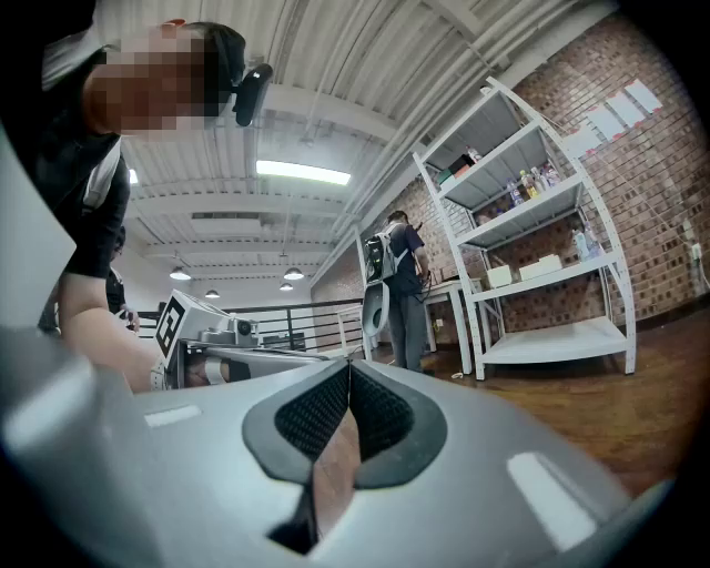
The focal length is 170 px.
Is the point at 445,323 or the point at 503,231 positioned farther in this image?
the point at 445,323

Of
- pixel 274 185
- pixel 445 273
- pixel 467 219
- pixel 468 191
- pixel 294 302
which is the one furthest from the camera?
pixel 294 302

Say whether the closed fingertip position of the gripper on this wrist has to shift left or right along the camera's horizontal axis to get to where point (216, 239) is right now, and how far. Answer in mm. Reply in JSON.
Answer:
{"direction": "left", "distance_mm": 3170}

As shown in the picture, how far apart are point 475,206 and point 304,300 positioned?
16.958ft

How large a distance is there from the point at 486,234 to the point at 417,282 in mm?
653

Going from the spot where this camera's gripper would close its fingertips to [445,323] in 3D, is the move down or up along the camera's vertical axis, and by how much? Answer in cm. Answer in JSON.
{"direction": "down", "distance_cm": 41.0}

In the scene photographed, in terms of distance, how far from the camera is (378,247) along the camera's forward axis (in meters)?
1.32

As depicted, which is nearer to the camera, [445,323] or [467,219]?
[467,219]

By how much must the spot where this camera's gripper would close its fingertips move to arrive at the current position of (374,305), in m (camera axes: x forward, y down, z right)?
(1.309, 0.136, 0.177)

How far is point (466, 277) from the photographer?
1.05 meters

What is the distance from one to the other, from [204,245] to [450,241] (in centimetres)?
470.2

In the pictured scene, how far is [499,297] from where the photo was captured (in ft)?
4.13

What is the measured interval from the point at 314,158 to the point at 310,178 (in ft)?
1.81

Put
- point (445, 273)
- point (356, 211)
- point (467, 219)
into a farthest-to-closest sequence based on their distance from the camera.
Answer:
point (356, 211) > point (445, 273) > point (467, 219)

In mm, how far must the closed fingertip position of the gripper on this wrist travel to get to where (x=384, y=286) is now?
1188

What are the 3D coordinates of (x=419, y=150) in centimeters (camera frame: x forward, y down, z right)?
(185.9, -181.7, 89.3)

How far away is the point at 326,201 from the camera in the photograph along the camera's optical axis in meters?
3.01

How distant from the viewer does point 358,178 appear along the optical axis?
8.537ft

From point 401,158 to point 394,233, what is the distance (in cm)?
148.8

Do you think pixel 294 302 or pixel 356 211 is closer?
pixel 356 211

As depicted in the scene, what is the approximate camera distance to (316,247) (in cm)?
439.4

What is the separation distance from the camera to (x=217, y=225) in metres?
2.47

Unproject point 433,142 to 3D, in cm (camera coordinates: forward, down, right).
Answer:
(176.7, -191.5, 107.0)

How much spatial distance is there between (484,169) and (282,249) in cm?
411.0

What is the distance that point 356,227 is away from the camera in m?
3.48

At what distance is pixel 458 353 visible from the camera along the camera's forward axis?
5.109 feet

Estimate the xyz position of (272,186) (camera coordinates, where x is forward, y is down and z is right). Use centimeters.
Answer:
(238.7, -158.7, -134.7)
